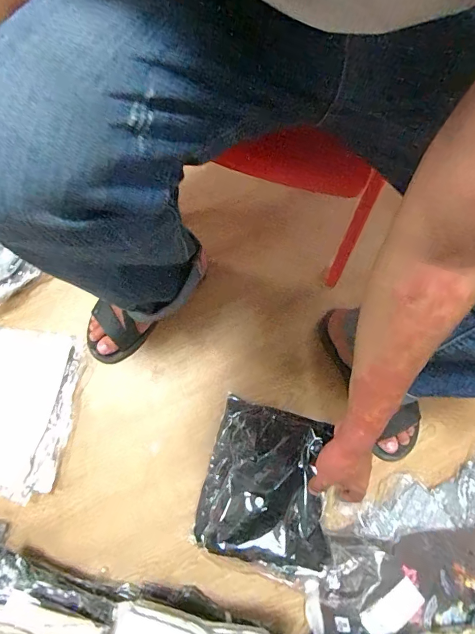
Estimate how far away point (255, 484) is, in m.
0.567
